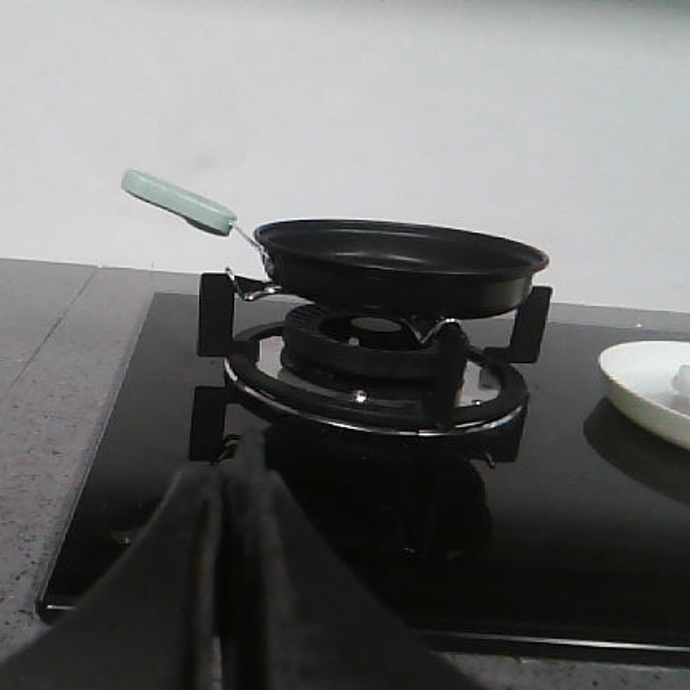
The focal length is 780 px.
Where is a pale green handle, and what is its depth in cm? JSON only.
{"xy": [199, 211], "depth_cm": 38.8}
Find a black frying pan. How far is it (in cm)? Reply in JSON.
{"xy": [391, 287], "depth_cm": 37.6}
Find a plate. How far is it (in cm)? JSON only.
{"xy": [639, 370], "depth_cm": 49.7}
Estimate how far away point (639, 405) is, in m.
0.422
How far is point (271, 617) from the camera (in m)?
0.079
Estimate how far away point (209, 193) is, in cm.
72.2
